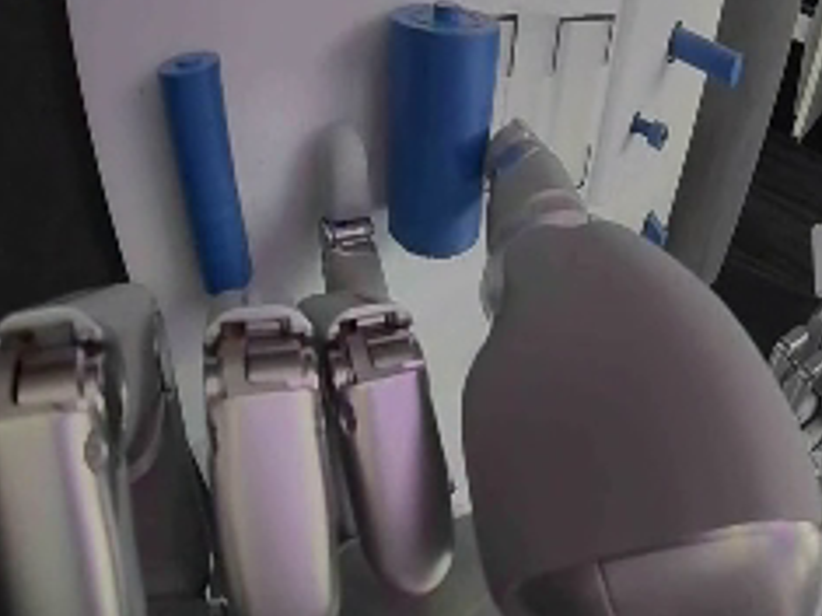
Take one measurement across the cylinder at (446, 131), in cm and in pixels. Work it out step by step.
Actual span ≈ 2.8 cm
Opposite edges: (390, 131), (487, 131)
Apparent span = 487 - 390 = 97 px
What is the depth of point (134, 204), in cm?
10.2
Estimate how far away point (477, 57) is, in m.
0.121
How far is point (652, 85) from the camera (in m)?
0.264
